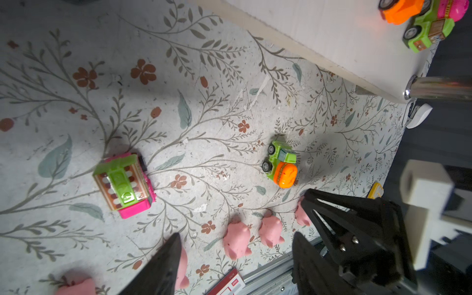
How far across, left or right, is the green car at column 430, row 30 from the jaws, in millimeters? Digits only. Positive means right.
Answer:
199
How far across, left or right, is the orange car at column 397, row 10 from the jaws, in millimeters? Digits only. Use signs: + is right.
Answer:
137
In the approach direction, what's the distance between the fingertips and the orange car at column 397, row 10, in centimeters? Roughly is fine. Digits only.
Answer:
11
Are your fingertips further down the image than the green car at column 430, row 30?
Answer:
yes
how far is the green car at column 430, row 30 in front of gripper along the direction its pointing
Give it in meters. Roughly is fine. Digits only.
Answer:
0.14
